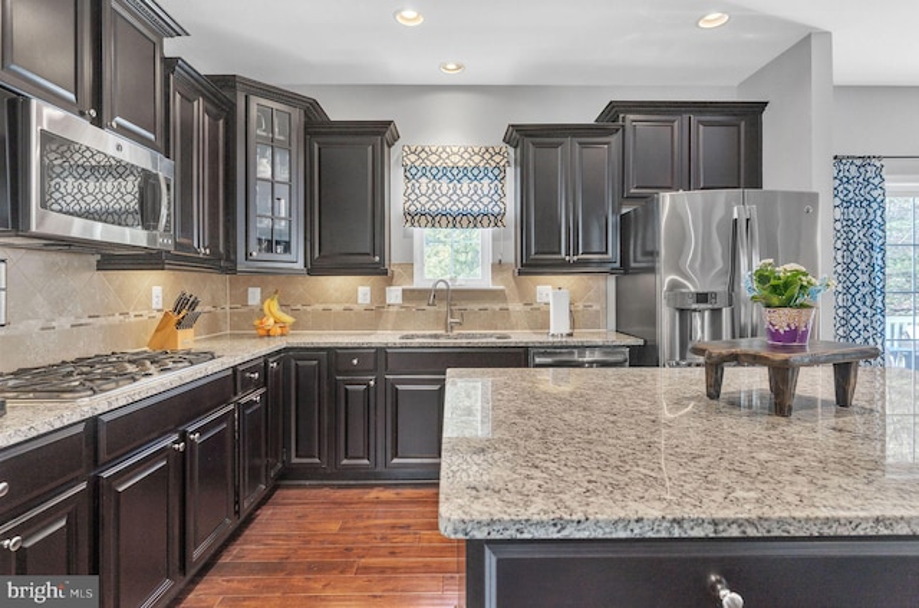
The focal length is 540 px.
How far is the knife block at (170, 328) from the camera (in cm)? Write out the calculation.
Opposite edges: (148, 339), (193, 339)
Physical span ≈ 22.2 cm
Apparent span = 193 − 148 = 45 px
Distance from the camera = focal length × physical span ÷ apparent span = 540 × 22.2 ÷ 45 = 266.4 cm
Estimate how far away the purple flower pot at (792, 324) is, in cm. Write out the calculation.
Opposite edges: (764, 326), (812, 326)
Physical span ≈ 12.2 cm
Apparent span = 812 − 764 = 48 px
Distance from the camera = focal length × physical span ÷ apparent span = 540 × 12.2 ÷ 48 = 137.2 cm
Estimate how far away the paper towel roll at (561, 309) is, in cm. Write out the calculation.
Opposite edges: (560, 288), (560, 336)
Physical span ≈ 32.7 cm
Apparent span = 336 − 288 = 48 px
Distance from the camera = focal length × physical span ÷ apparent span = 540 × 32.7 ÷ 48 = 367.9 cm
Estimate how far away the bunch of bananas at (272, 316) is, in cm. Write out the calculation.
Opposite edges: (274, 291), (274, 336)
Physical span ≈ 30.2 cm
Apparent span = 336 − 291 = 45 px
Distance from the camera = focal length × physical span ÷ apparent span = 540 × 30.2 ÷ 45 = 362.4 cm
